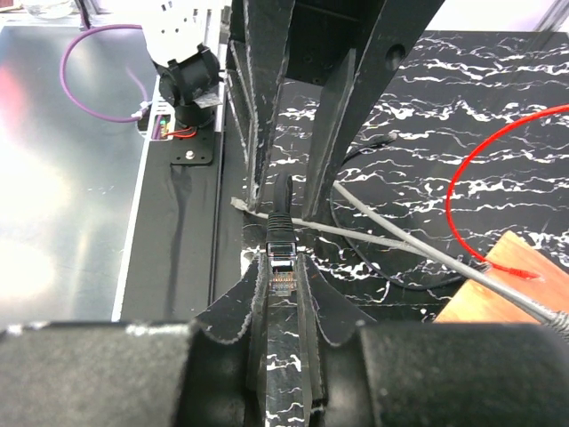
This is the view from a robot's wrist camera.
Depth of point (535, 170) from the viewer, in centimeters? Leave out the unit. 59.9
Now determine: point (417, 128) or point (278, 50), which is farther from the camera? point (417, 128)
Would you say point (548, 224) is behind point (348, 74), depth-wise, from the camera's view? Yes
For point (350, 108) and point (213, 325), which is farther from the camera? point (350, 108)
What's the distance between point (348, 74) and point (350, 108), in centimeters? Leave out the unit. 1.3
